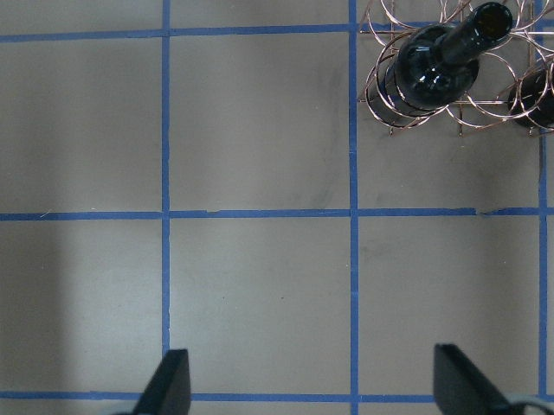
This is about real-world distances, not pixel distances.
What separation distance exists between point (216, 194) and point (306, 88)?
18.0 cm

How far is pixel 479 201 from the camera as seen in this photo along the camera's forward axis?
0.509 metres

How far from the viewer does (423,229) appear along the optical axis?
1.681 ft

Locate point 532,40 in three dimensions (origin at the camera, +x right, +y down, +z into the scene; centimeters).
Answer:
(30.4, -20.1, 48.3)

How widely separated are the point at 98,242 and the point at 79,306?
0.293 feet

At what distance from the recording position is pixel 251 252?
0.521m

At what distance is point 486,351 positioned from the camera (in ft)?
1.670

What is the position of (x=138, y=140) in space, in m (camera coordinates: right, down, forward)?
(-0.189, -0.085, 0.527)

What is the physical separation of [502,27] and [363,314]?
36.6cm

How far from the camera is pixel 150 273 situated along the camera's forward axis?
0.527 m

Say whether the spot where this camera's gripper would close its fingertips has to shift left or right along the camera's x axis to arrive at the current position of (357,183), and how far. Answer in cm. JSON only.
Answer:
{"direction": "right", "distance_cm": 8.6}

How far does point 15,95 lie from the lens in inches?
20.98

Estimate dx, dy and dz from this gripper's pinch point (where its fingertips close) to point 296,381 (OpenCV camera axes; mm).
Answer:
(8, 170, 360)

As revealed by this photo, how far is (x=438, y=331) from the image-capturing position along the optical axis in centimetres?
51.2

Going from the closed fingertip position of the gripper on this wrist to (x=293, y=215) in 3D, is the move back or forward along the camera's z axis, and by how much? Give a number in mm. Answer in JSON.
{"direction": "forward", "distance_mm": 359}

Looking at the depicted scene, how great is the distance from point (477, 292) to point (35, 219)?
23.10 inches

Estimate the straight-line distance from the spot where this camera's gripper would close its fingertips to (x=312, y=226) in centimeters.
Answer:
36.1

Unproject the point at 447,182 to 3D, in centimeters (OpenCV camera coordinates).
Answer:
(21.1, -2.8, 51.1)

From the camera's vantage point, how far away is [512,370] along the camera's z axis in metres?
0.508

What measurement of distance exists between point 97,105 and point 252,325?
0.356 m

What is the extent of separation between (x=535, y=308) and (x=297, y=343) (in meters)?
0.307

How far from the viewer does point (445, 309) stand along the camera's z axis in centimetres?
51.1
